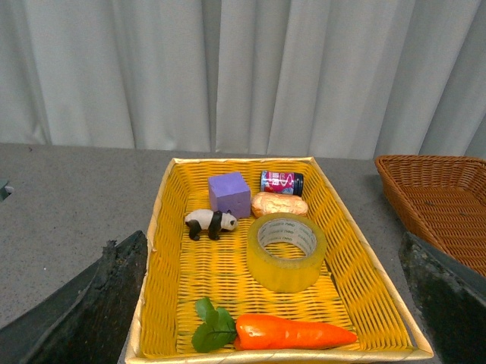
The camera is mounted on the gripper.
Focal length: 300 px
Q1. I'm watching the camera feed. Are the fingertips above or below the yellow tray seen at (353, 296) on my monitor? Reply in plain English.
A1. The fingertips appear above the yellow tray seen at (353, 296) in the image.

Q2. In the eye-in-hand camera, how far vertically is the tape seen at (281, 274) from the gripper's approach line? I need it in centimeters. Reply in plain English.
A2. The vertical component of the tape seen at (281, 274)'s offset from the gripper axis, in the wrist image, is 22.3 centimetres down.

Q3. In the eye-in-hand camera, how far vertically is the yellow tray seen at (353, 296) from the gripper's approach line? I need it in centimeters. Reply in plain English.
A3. The vertical component of the yellow tray seen at (353, 296)'s offset from the gripper axis, in the wrist image, is 24.8 centimetres down.

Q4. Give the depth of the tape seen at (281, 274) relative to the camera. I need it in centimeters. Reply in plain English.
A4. The camera's distance to the tape seen at (281, 274) comes out to 38.5 centimetres.

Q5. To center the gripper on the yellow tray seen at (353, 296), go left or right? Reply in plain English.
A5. Measured against the claw, the yellow tray seen at (353, 296) lies right.

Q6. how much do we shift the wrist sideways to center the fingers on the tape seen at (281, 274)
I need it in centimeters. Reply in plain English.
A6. Lining my fingers up with the tape seen at (281, 274) takes a sideways move of 3.9 centimetres to the right.

